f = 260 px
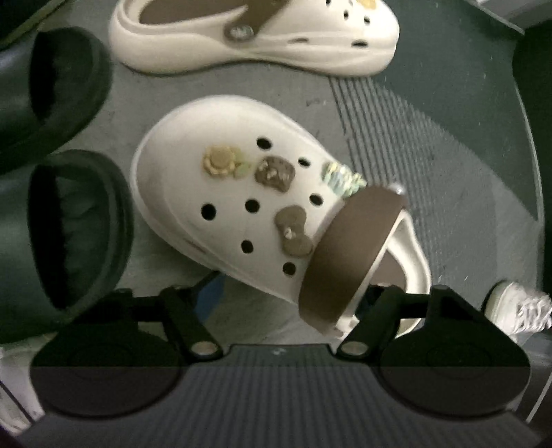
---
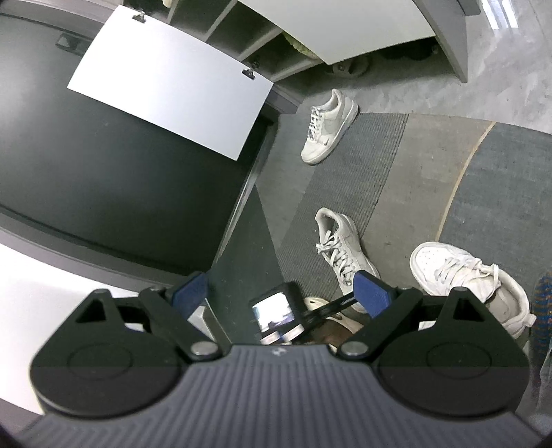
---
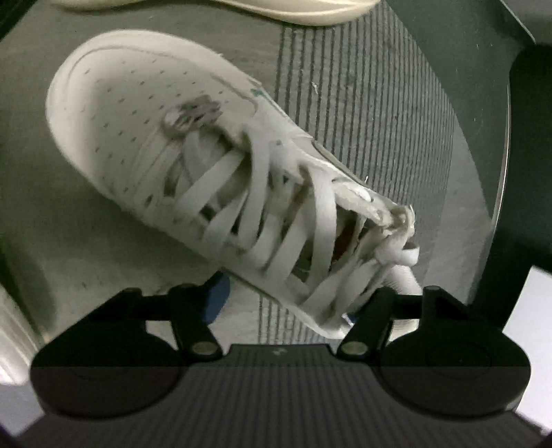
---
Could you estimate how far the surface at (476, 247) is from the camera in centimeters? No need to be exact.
48 cm
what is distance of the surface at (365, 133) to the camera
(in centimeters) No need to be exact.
22 cm
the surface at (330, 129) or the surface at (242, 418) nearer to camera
the surface at (242, 418)
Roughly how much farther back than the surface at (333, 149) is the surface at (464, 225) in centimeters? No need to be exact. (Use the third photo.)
18 cm
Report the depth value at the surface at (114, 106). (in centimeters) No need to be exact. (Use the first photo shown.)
15 cm
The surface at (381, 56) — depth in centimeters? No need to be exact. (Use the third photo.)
21 cm
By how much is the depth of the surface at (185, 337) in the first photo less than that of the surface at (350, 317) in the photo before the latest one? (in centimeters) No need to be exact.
54 cm
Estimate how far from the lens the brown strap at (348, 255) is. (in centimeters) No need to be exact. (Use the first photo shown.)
10 cm
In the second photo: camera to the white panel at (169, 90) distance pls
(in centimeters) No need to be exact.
82 cm
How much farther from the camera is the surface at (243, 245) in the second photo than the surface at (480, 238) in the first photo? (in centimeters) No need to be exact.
82 cm
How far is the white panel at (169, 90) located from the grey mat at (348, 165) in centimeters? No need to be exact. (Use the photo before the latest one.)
71 cm
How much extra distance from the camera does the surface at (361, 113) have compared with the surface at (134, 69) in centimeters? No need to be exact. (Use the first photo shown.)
7 cm
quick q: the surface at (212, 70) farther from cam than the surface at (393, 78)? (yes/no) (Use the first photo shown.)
no
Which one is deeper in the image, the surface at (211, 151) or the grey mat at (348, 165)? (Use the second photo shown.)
the surface at (211, 151)
